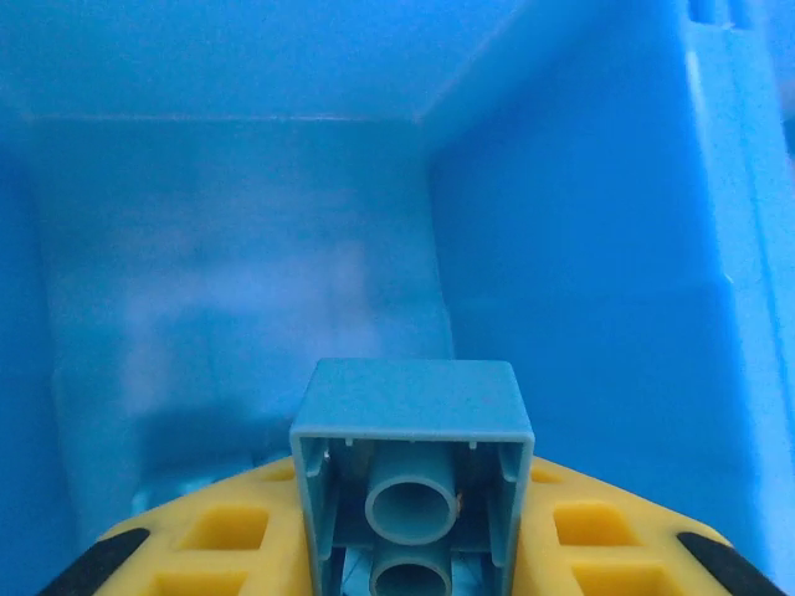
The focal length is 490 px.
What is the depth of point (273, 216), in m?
0.16
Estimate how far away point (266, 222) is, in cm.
16.0
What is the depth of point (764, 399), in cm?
8.2
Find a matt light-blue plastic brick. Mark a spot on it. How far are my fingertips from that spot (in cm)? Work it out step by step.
Where the fingertips would meet: pixel (410, 482), depth ~ 9.3 cm
Matt light-blue plastic brick: pixel (429, 433), depth ~ 6.1 cm
Forward = object depth - fingertip depth = 6.1 - 9.3 = -3.2 cm
Right of the fingertips ~ 0.2 cm
Down from the fingertips ~ -1.8 cm
Total distance = sqrt(forward**2 + right**2 + down**2) = sqrt((-3.2)**2 + 0.2**2 + (-1.8)**2) = 3.7 cm
